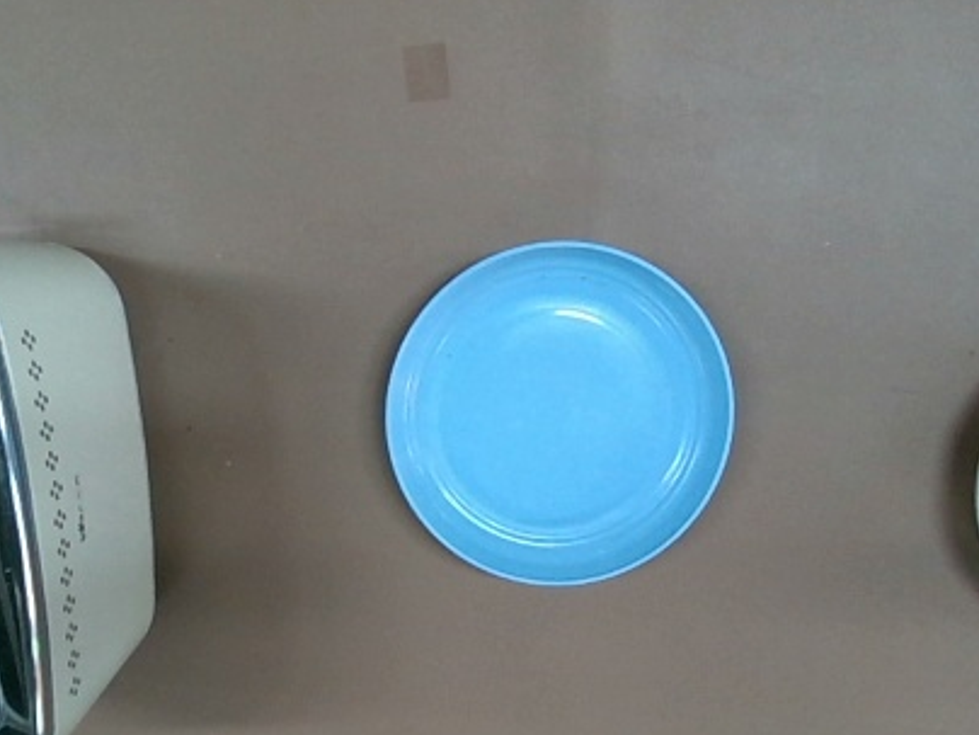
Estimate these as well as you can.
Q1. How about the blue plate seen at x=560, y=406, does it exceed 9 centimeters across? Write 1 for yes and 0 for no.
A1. 1

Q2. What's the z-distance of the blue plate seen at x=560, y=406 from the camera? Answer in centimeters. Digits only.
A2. 55.1

